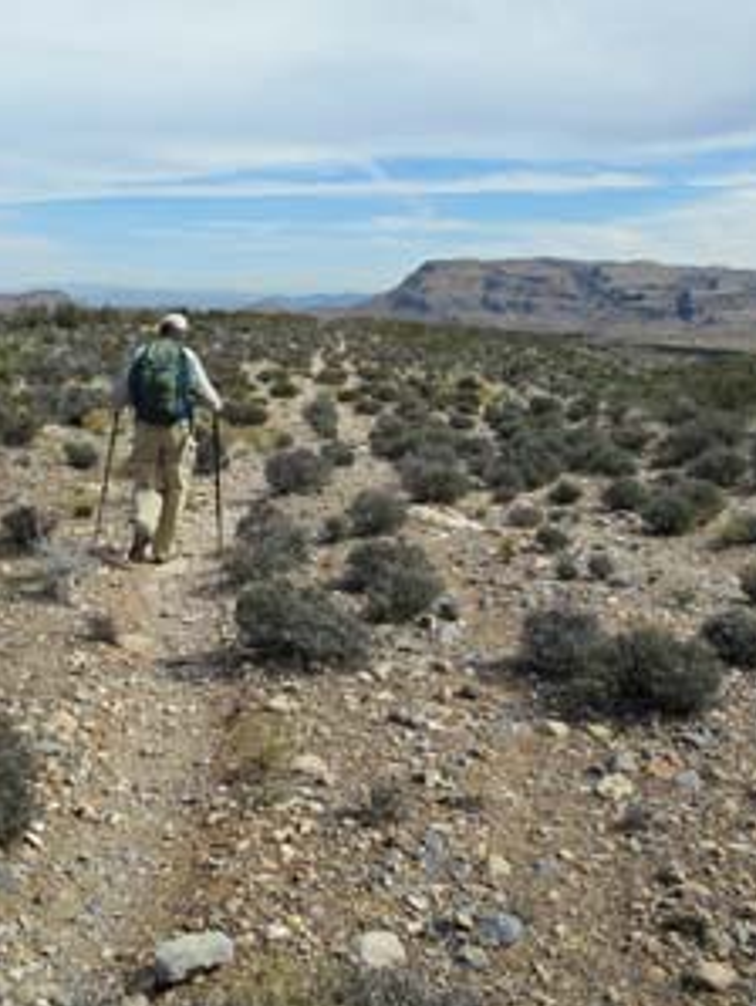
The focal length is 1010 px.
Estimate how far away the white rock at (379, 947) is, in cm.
490.2
